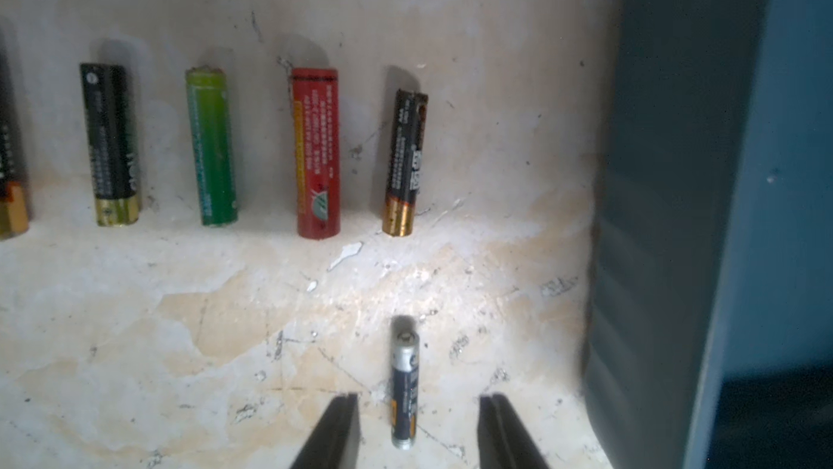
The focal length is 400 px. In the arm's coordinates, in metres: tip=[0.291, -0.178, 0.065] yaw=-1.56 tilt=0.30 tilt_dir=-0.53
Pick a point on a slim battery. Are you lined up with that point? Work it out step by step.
Slim battery: at (405, 386)
Going straight down, the gripper lands at: (407, 303)
Gap right in the picture ~ -0.001 m
Gap up in the picture ~ -0.026 m
Picture right, in the arm's axes = (cos(yaw), sin(yaw)) = (cos(-1.56), sin(-1.56)) = (0.011, -1.000)
Picture up, in the arm's axes = (-sin(yaw), cos(yaw)) = (1.000, 0.011)
Move = gap right * picture right + gap up * picture up = -0.001 * (0.011, -1.000) + (-0.026) * (1.000, 0.011) = (-0.026, 0.001) m
Target = tip + move = (0.291, -0.178) + (-0.026, 0.001) = (0.265, -0.177) m
Length of the move = sqrt((-0.026)**2 + 0.001**2) = 0.026 m
Lined up (within 0.02 m)? 0.026 >= 0.02, so no
